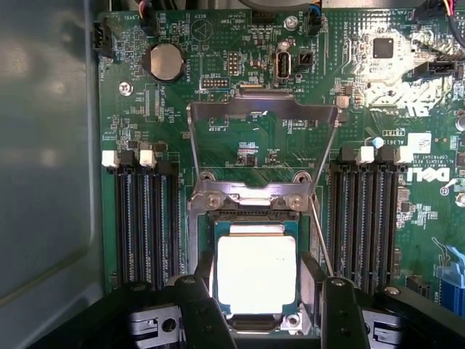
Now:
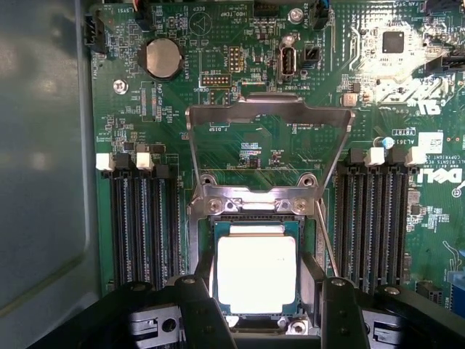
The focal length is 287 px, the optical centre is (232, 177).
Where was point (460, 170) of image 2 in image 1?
[447, 169]
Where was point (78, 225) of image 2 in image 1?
[83, 219]
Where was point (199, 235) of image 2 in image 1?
[198, 230]
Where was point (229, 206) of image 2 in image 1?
[227, 201]
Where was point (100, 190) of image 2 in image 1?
[105, 185]
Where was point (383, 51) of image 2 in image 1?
[374, 56]
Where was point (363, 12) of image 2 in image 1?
[355, 20]
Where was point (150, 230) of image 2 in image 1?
[152, 225]
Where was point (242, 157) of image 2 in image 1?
[240, 155]
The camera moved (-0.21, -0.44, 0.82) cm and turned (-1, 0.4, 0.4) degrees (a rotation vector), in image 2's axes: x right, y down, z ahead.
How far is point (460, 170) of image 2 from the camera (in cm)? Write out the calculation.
Match in image 1: (447, 169)
Lens distortion: small
Without the rotation = (447, 169) rotated by (1, -0.4, -0.4) degrees = (444, 163)
Shift in x = 444 − 460 = -16 px
Pixels from centre = 444 − 232 = 212 px
Depth = (focal length × move right − pixels from centre × move ahead) / shift = (287 × (-0.21) − 212 × 0.82) / (-16) = (-60.27 − 173.84) / (-16) = -234.11 / (-16) = 14.6 cm
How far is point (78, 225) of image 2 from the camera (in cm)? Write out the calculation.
Match in image 1: (83, 219)
Lens distortion: small
Without the rotation = (83, 219) rotated by (1, -0.4, -0.4) degrees = (81, 215)
Shift in y = 215 − 225 = -10 px
Pixels from centre = 215 − 177 = 38 px
Depth = (focal length × move down − pixels from centre × move ahead) / shift = (287 × (-0.44) − 38 × 0.82) / (-10) = (-126.28 − 31.16) / (-10) = -157.44 / (-10) = 15.7 cm
